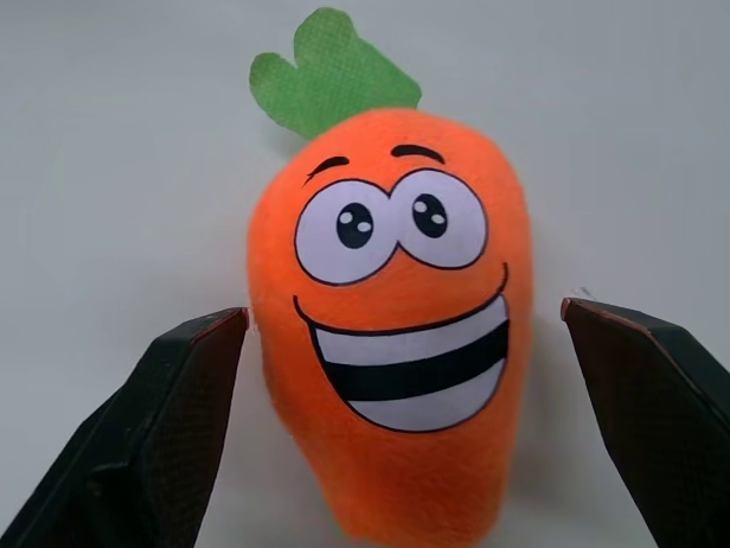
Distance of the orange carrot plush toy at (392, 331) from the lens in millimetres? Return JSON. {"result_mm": 89}
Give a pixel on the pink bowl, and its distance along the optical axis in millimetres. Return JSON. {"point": null, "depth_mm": null}
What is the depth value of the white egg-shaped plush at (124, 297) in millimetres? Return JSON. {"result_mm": null}
